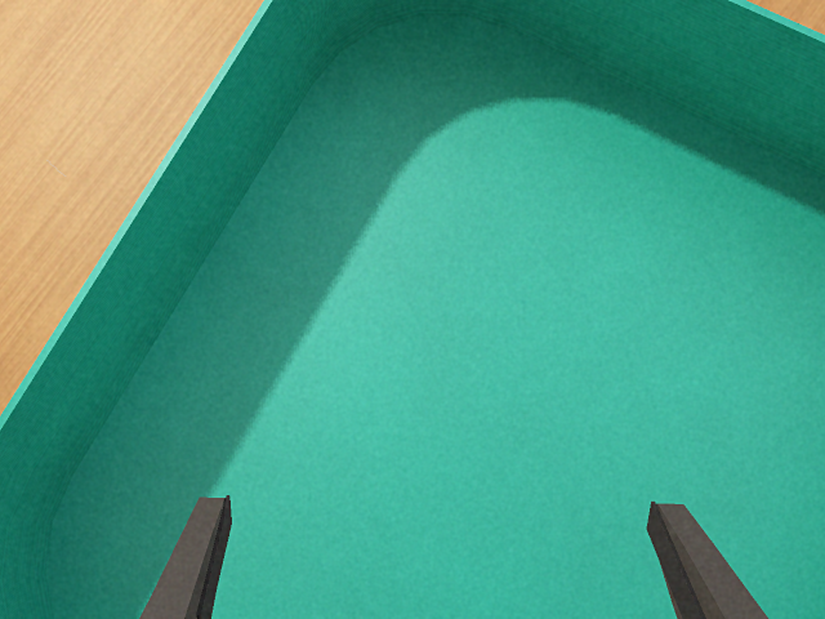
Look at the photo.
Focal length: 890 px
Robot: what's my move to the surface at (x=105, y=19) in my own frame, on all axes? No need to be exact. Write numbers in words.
left one hundred six millimetres; up forty-six millimetres; forward two hundred five millimetres
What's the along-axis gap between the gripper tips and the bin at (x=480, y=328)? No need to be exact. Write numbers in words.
one hundred thirty millimetres
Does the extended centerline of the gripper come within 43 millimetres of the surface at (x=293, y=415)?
no
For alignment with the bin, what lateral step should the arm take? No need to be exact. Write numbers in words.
right twenty-one millimetres
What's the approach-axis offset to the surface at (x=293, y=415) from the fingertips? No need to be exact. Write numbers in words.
one hundred sixteen millimetres
